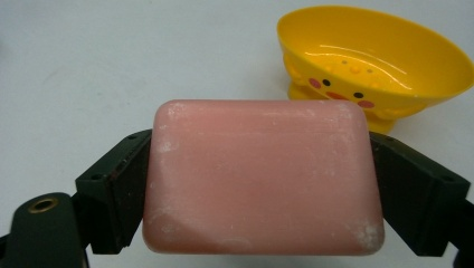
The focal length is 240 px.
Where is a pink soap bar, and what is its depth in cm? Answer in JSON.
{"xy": [262, 188], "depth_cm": 7.6}
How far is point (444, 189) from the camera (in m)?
0.06
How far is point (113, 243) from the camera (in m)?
0.07
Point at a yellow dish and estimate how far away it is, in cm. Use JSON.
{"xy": [365, 58], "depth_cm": 19.3}
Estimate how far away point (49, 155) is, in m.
0.21
